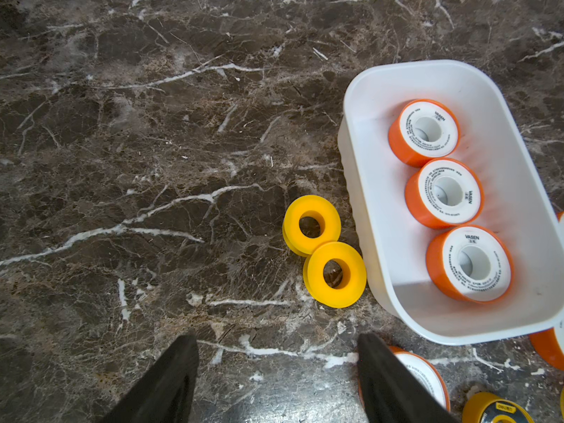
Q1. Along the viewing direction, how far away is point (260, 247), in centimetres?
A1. 25.7 cm.

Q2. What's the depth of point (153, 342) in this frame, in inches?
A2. 9.0 in.

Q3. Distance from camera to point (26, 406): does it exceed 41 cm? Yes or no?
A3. No.

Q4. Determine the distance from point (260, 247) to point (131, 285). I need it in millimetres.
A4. 137 mm.

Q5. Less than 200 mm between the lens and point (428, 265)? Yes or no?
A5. No.

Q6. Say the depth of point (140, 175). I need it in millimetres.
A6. 269 mm.

